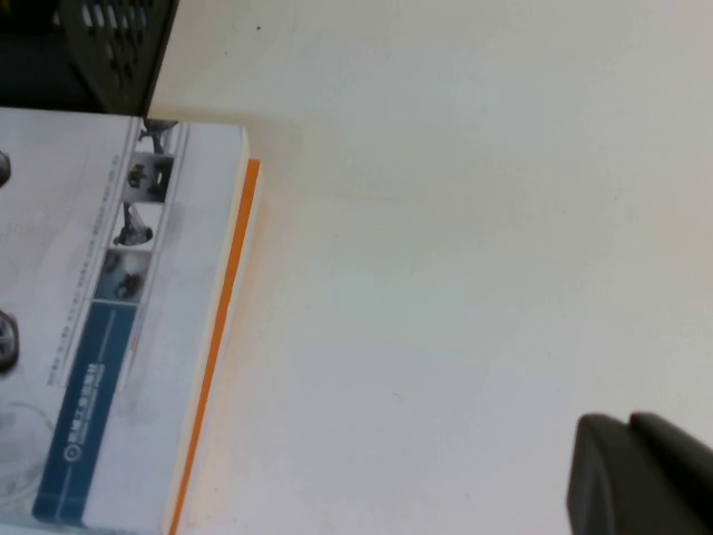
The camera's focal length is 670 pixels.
Where along the depth axis is the spot at (642,353), counting from the camera? Round it. Its depth is about 34 cm.
Taking depth into account, what's the distance between the spot at (121,255) and the spot at (192,67)? Round it. Close to 16 cm.
Which is farther out, the spot at (672,133) or the spot at (29,422)? the spot at (672,133)
Estimate how far from the lens the spot at (382,487) is. Round it. It's about 32 cm away.
Work out how far the spot at (672,133) is from the spot at (642,353). Round it. 13 cm
Which is closer: the spot at (192,67), the spot at (204,474)? That would be the spot at (204,474).
If you measured straight from the spot at (204,474) to the spot at (382,487) with a ruler, what would you get? Round it. Around 8 cm, point to point.
What depth does the camera see the spot at (121,255) at? Round it. It's roughly 31 cm from the lens.
